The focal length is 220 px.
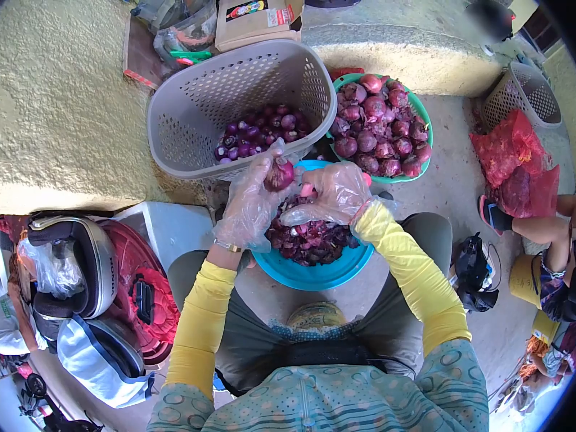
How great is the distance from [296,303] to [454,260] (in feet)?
2.265

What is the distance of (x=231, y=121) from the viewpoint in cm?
79.7

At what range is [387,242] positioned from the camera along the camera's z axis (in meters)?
0.305

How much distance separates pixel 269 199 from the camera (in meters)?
0.359

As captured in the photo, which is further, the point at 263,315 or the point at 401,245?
the point at 263,315

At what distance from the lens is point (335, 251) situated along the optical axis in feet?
2.509

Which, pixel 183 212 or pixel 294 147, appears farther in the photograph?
pixel 183 212

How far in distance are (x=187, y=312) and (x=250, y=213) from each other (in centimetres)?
19.1

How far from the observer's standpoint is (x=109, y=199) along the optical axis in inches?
14.04

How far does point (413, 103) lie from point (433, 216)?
367 millimetres

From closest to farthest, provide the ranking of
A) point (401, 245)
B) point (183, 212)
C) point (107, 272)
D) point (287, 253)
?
point (401, 245), point (107, 272), point (183, 212), point (287, 253)

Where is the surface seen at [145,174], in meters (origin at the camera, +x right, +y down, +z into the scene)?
(-0.365, -0.109, 0.482)

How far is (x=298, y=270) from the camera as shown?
71.7 centimetres

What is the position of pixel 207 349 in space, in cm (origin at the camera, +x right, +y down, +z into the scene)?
(-12.9, 22.2, 30.2)

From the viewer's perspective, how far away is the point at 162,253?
47.8 cm

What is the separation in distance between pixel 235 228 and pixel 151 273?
0.306 meters

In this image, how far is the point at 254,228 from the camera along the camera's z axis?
312mm

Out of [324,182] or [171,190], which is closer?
[324,182]

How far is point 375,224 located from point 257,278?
0.638 metres

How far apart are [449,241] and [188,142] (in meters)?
0.738

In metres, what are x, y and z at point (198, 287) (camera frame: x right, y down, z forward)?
(-0.139, 0.113, 0.316)

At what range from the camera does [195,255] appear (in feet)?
1.339

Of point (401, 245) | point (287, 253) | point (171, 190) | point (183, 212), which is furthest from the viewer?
point (287, 253)
